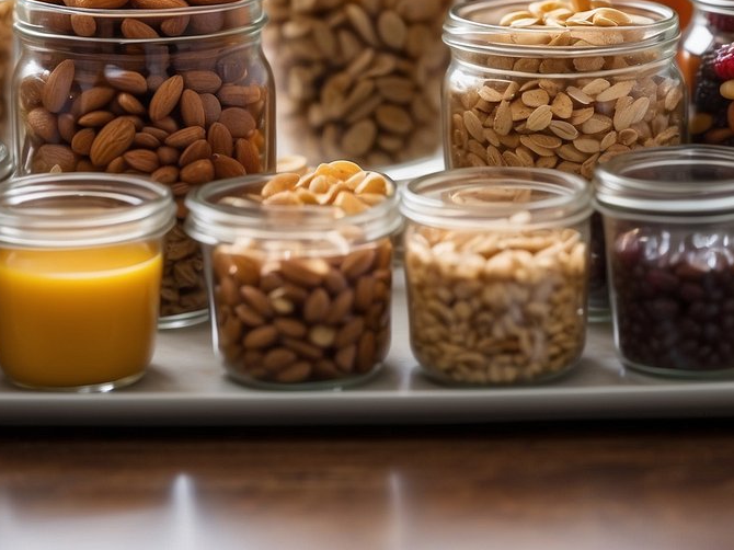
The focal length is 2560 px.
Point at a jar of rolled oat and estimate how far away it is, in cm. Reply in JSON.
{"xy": [561, 89], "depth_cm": 102.6}
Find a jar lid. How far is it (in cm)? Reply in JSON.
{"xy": [690, 181], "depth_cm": 100.3}
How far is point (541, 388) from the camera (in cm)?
97.0
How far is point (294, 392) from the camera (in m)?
0.97
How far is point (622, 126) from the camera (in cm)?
103.1
